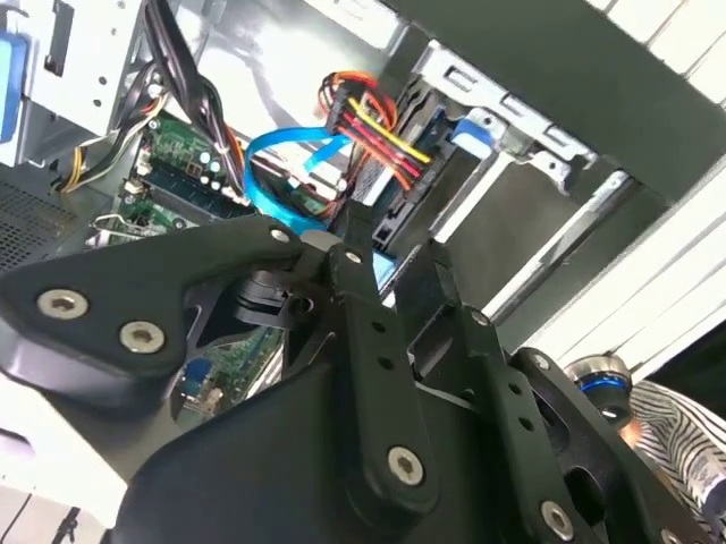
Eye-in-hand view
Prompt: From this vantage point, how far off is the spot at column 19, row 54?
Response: roughly 17.1 centimetres

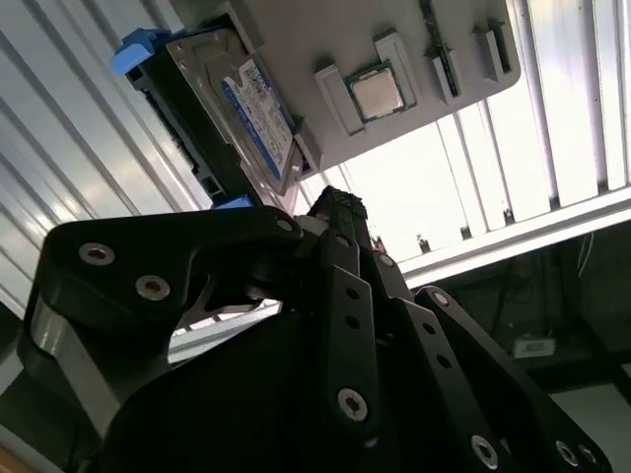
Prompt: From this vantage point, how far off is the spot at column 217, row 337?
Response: roughly 45.3 centimetres

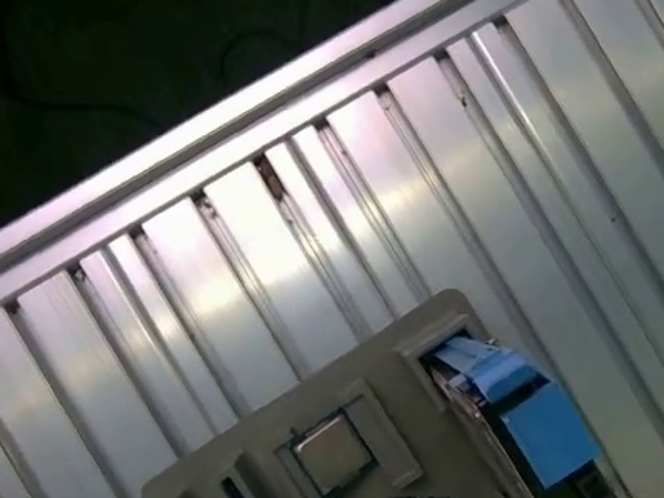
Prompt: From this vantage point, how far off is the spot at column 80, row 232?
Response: roughly 35.2 centimetres

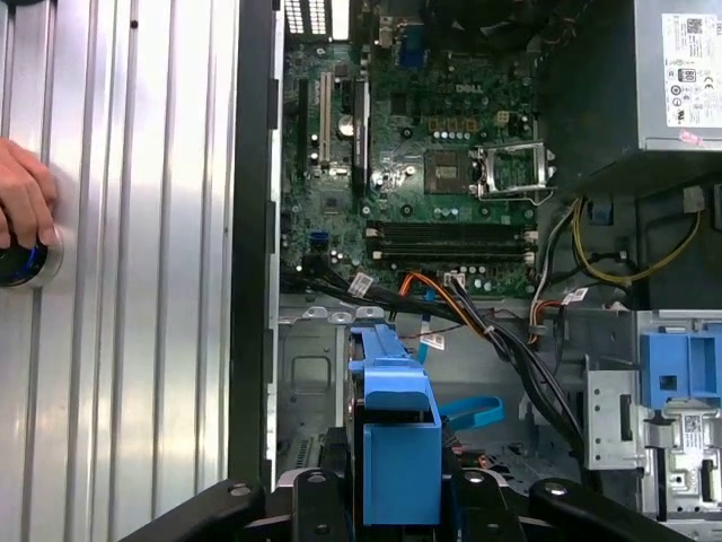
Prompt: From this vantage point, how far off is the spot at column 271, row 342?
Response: roughly 26.3 centimetres

